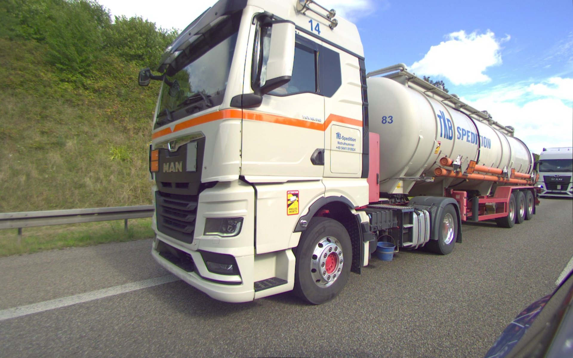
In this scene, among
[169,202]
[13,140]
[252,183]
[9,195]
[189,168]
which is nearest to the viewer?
[252,183]

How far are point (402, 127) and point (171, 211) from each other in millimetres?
4119

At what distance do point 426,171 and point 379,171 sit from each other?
2152 mm

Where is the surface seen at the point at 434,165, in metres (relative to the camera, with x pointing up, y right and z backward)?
(0.21, 3.25, -6.33)

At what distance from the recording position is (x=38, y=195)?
9.34 m

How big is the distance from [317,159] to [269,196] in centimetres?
76

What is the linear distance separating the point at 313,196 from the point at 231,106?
1.29 metres

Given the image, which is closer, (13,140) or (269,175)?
(269,175)

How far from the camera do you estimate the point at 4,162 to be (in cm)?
1000

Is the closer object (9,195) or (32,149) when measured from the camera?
(9,195)

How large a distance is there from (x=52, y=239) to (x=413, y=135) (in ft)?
30.0

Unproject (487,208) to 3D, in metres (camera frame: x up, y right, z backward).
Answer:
(-0.97, 6.27, -9.08)

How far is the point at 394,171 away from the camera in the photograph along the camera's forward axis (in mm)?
5689

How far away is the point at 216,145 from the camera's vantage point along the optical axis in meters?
2.91

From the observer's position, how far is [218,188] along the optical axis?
3.01m

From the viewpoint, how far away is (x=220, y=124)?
2932mm

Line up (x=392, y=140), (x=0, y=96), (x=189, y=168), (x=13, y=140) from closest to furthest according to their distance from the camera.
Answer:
(x=189, y=168) < (x=392, y=140) < (x=13, y=140) < (x=0, y=96)

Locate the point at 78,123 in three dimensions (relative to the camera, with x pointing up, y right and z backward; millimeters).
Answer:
(2313, -9531, -13797)

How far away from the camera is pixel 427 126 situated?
555cm

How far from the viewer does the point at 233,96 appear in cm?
281

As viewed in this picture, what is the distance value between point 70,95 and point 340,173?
54.4 feet

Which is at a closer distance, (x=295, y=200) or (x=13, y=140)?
(x=295, y=200)

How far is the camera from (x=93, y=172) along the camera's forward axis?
11451mm
